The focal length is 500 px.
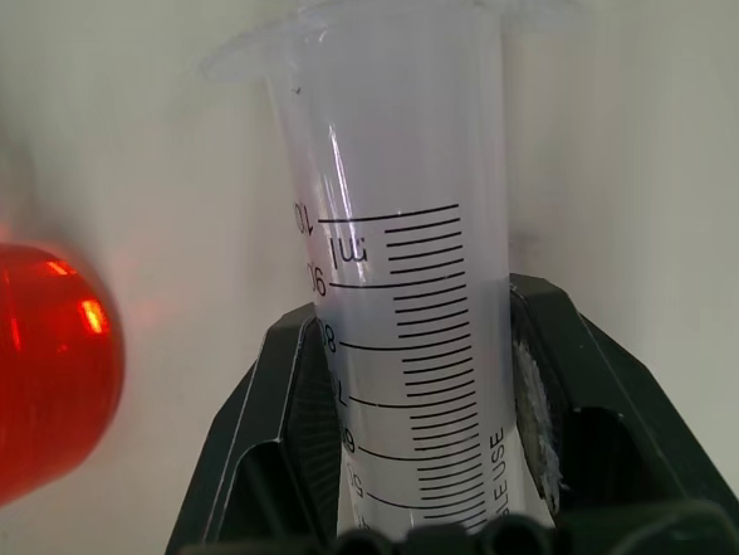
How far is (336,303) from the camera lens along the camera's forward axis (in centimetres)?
8.2

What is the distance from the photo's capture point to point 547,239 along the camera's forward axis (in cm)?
10.0

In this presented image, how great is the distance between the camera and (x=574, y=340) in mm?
70

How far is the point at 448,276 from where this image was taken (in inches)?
3.02

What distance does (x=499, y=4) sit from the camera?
86 millimetres

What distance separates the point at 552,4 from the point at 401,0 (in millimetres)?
40

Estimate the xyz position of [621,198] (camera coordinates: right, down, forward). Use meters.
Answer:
(0.049, -0.016, 0.097)

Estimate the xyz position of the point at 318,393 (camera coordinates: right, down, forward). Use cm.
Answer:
(-0.8, 1.9, 8.0)

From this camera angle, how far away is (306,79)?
0.076 meters

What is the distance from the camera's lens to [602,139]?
3.77 inches

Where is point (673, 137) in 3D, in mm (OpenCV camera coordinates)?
(58, -27, 94)

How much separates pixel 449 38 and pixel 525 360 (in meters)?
0.050

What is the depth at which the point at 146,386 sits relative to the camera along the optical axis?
13.6 centimetres

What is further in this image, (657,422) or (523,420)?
(523,420)

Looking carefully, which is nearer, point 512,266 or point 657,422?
point 657,422

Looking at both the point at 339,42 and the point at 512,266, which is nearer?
the point at 339,42

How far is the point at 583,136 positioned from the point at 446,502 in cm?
7.4

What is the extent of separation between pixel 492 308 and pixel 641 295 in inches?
1.54

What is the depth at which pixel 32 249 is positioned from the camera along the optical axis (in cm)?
13.4

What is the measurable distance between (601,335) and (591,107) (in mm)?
49
